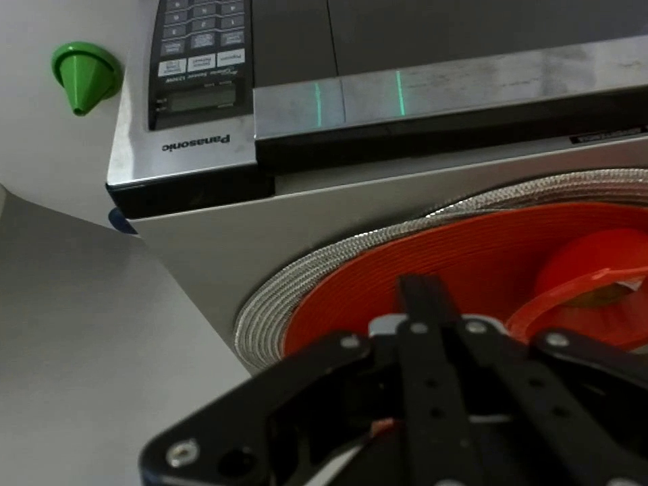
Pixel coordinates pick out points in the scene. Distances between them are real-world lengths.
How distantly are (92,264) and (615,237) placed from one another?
0.841m

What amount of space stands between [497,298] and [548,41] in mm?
183

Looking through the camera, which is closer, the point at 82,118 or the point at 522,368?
the point at 522,368

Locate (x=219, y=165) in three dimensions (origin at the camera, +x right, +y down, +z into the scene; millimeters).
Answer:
(-58, -43, 276)

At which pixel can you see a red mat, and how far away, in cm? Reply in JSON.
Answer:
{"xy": [472, 256], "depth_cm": 33.3}

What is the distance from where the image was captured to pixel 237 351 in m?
0.447

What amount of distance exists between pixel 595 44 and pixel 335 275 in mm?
209

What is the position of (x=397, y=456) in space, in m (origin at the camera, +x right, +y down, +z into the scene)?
(0.013, 0.038, 0.087)

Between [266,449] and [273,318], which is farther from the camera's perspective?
[273,318]

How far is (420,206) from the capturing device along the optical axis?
0.311m

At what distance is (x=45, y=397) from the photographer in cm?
78.5

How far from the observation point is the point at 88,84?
21.01 inches

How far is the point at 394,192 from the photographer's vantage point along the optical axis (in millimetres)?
297

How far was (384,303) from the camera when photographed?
0.363 metres

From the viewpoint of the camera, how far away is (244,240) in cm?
32.8

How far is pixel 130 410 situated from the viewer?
30.32 inches

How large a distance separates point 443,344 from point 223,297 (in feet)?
0.950

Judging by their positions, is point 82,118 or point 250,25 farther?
point 82,118
